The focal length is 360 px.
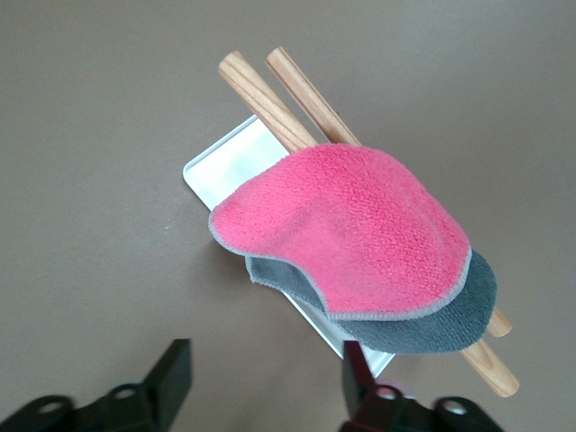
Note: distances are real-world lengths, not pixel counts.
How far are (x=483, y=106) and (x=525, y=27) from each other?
0.143m

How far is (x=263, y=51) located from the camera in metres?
0.337

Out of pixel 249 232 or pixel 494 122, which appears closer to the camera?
pixel 249 232

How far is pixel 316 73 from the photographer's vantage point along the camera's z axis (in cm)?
34.9

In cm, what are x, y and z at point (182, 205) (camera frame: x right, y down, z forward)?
(-8.5, -0.8, 28.9)

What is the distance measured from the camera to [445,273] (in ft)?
0.453

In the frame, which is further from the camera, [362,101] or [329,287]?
[362,101]

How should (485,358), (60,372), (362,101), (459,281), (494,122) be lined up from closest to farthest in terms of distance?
(459,281)
(485,358)
(60,372)
(362,101)
(494,122)

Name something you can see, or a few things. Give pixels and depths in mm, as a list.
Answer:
- pink-red towel (351, 227): 142 mm

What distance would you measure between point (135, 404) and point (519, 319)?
0.385 meters

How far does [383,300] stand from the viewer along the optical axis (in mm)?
145

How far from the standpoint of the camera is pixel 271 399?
0.279 meters

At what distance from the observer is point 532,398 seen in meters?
0.346

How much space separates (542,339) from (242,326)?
0.313m

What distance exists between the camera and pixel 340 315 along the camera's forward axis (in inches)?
6.02

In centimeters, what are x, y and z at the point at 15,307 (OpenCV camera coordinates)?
(-18.9, 6.4, 24.5)

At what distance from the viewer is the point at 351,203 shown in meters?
0.141

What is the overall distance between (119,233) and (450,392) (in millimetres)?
322
